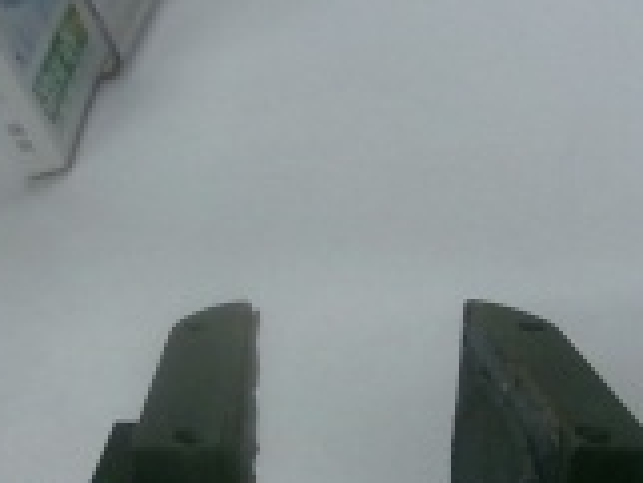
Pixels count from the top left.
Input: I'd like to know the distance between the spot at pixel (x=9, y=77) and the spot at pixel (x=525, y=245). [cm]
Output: 15.0 cm
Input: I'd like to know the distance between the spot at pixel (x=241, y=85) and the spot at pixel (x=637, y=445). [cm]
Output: 22.0 cm
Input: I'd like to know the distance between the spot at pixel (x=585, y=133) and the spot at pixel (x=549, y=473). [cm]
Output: 15.6 cm
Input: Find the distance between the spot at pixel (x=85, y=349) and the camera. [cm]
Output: 21.6 cm
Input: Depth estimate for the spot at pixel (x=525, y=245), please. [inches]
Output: 7.8 in
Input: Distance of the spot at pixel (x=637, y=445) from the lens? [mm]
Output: 72 mm
